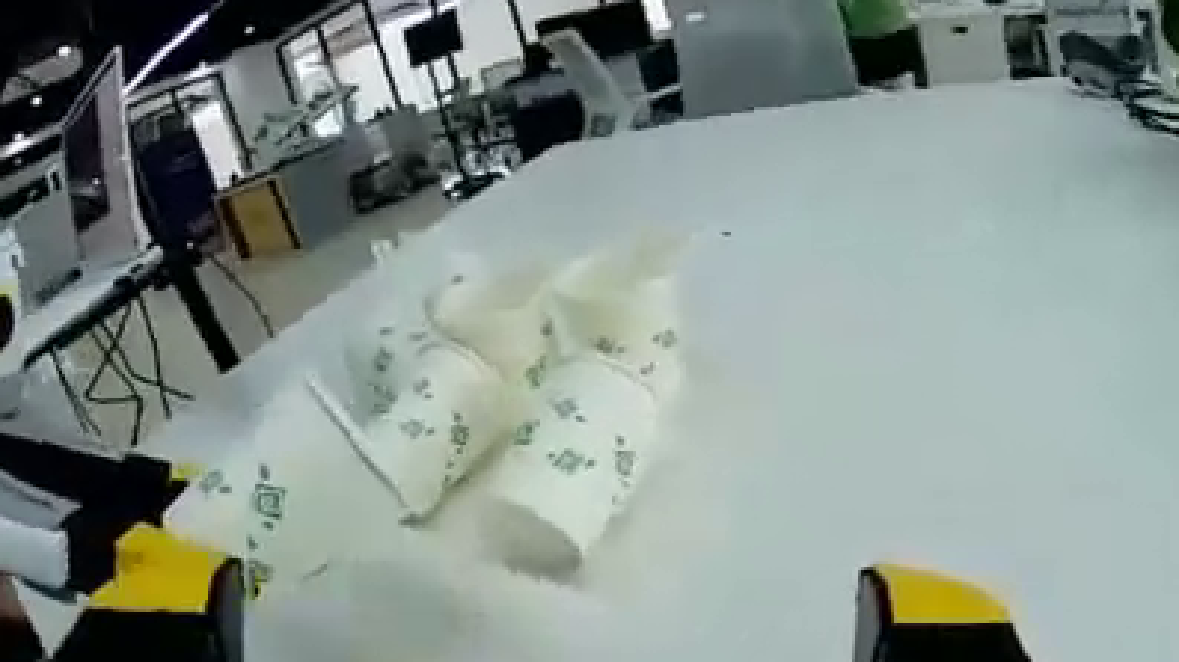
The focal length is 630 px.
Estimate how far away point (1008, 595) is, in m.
0.162
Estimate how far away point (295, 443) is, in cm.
19.7
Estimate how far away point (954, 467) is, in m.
0.232
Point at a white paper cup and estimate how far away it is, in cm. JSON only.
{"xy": [571, 470], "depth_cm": 25.4}
